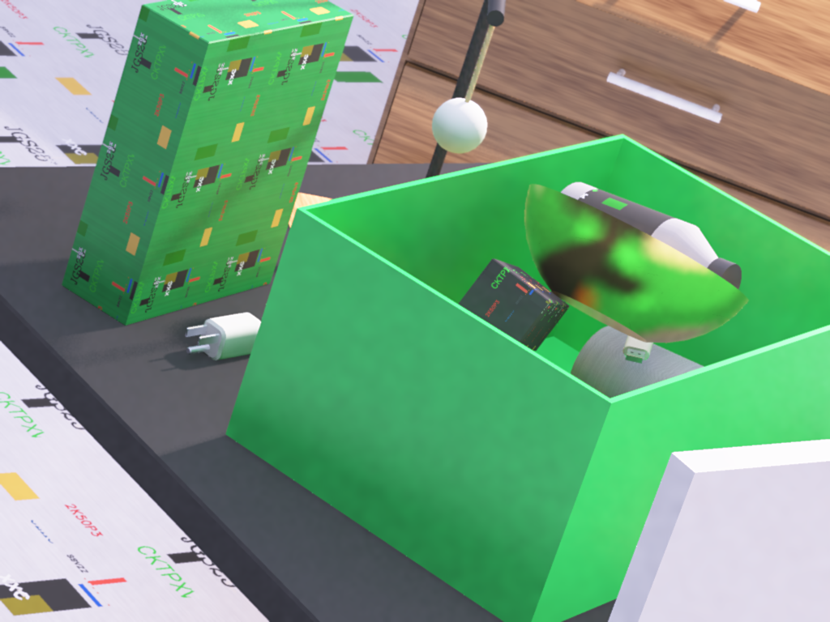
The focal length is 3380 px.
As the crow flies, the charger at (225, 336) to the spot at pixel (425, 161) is 160 centimeters.
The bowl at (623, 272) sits 223 centimeters from the camera.
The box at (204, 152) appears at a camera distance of 231 centimeters.
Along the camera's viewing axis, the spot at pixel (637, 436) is 210 centimeters out.
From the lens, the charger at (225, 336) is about 232 centimeters away.
